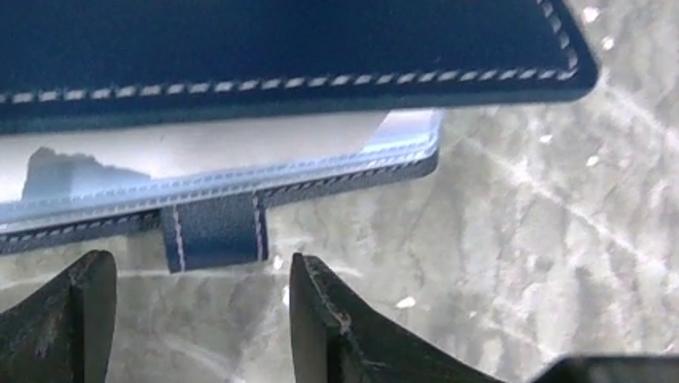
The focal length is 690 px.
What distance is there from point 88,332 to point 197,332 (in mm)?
49

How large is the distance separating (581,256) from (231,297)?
9.3cm

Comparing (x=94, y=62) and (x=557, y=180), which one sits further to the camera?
(x=557, y=180)

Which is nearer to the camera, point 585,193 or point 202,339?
point 202,339

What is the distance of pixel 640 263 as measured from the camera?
19.8 cm

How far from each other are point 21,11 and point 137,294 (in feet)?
0.278

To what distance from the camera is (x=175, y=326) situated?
0.526 ft

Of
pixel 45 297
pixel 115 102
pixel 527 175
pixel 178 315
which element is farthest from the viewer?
pixel 527 175

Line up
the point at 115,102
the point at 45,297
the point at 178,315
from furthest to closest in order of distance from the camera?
1. the point at 178,315
2. the point at 45,297
3. the point at 115,102

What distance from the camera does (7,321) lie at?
9.6cm

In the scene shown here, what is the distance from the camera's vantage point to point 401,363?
3.38 inches

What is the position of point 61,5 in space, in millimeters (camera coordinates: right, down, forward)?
(-37, -25, 87)

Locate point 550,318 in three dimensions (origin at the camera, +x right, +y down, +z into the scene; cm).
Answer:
(5.5, 3.4, 19.4)

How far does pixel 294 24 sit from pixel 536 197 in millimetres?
108

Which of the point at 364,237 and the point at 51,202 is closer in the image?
the point at 51,202

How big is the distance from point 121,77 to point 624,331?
0.167 meters

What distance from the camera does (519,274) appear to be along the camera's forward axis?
18.7cm

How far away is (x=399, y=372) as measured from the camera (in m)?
0.083

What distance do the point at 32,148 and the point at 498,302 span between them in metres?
0.125

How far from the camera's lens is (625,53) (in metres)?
0.180

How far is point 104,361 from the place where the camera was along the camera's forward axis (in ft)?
0.436

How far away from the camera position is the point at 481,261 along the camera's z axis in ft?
0.598

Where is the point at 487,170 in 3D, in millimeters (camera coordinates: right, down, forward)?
(35, -5, 176)
